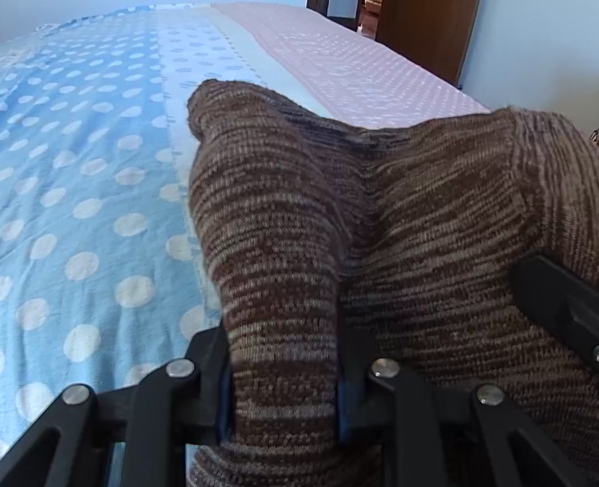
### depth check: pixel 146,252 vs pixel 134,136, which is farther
pixel 134,136

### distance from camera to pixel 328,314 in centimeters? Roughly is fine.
9

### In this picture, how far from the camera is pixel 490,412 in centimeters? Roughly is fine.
6

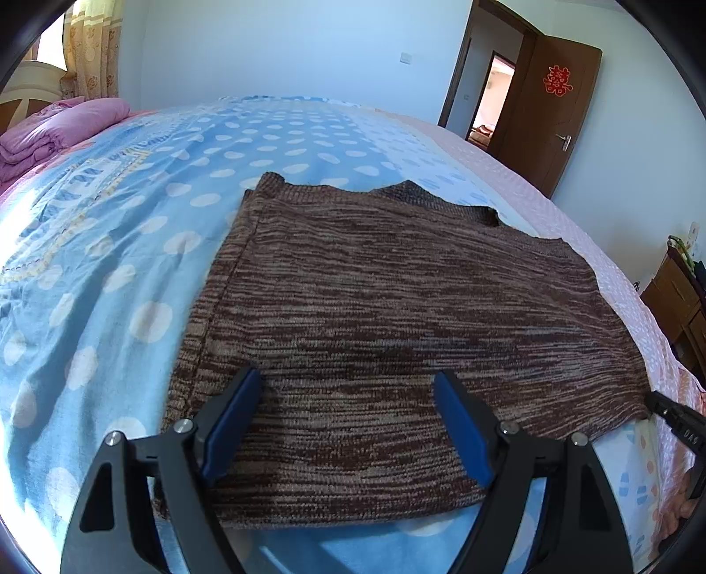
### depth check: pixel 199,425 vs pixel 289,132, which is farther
pixel 289,132

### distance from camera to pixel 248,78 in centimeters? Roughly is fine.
138

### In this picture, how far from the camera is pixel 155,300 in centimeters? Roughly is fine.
14

